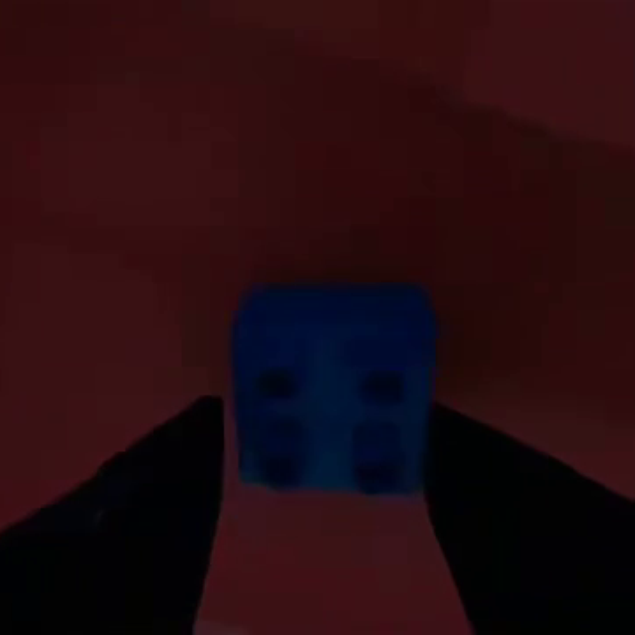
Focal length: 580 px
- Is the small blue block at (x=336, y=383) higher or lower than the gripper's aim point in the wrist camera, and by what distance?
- 0.014m up.
